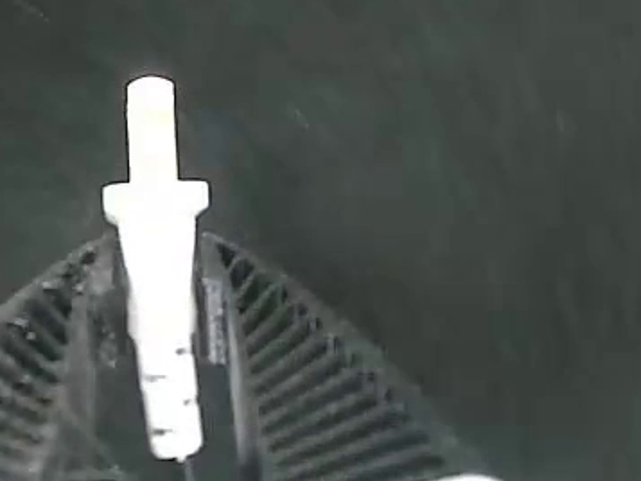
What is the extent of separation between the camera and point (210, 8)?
0.571 feet

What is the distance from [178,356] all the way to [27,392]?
0.03 m

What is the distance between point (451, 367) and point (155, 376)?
0.313 ft

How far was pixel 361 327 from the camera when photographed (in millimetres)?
190

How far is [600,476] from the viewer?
21.2 cm

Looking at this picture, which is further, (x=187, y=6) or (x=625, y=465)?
(x=625, y=465)

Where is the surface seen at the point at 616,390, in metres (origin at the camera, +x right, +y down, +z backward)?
(0.070, 0.035, -0.212)

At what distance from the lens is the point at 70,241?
167mm

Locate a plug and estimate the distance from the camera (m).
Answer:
[153, 275], 0.119 m

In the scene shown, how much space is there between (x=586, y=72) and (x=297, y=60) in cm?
7.4

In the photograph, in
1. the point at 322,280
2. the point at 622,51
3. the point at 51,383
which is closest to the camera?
the point at 51,383

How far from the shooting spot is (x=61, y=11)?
16.4 centimetres

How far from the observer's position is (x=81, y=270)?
0.12 m

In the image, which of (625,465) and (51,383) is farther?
(625,465)

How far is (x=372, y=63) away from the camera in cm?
18.8

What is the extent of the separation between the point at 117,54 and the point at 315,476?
0.11 m

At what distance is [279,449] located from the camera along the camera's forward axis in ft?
0.30

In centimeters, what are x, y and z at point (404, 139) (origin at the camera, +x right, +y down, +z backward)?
(1.9, -2.4, -19.1)
